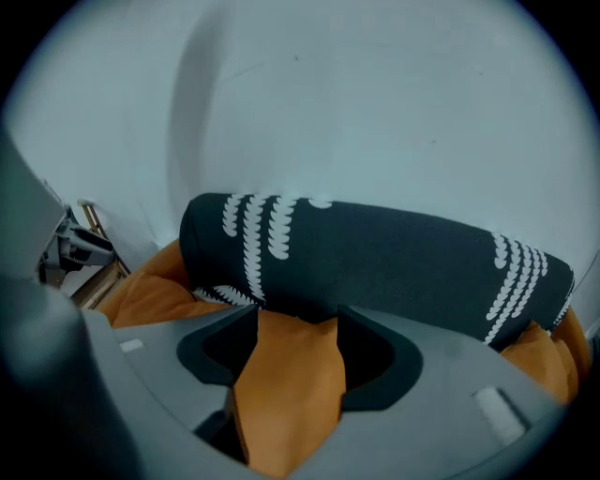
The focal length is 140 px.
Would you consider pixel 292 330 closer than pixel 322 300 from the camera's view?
Yes

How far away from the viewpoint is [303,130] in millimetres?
216

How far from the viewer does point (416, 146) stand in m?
0.162

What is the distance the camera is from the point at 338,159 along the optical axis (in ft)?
0.732

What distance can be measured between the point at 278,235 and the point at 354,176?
17.7cm

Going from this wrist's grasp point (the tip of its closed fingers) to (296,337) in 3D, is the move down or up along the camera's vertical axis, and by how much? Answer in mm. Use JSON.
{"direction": "down", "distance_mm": 111}

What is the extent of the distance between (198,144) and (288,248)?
0.387 metres

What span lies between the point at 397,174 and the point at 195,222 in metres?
0.496

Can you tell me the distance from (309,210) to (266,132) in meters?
0.180

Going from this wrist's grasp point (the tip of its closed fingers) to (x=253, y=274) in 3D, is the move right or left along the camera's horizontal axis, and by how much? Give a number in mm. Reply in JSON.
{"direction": "left", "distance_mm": 99}

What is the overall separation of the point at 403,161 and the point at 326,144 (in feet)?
0.435

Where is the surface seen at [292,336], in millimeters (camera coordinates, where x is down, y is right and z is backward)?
(163, -11, -207)

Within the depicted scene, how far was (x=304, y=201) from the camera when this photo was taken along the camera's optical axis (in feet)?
0.861

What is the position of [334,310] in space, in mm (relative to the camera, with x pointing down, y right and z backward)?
(146, 71, -261)

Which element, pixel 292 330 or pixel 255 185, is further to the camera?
pixel 255 185

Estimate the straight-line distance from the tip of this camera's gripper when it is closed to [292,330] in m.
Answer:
0.154

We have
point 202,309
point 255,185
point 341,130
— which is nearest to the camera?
point 341,130

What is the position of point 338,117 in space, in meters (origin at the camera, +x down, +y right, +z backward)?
(-0.197, 0.066, -0.185)

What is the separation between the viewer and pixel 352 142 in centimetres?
19.9

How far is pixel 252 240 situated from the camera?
0.295 metres

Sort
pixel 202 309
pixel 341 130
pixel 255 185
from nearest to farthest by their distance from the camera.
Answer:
pixel 341 130, pixel 202 309, pixel 255 185

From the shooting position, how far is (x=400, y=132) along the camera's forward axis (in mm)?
162

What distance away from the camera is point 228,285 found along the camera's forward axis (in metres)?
0.398

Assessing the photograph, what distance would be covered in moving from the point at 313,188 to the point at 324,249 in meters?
0.121

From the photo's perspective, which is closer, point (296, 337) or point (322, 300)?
point (296, 337)

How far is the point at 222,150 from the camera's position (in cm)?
29.0

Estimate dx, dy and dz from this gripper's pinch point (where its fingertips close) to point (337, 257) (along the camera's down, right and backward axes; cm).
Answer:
(-2.0, 7.5, -13.1)
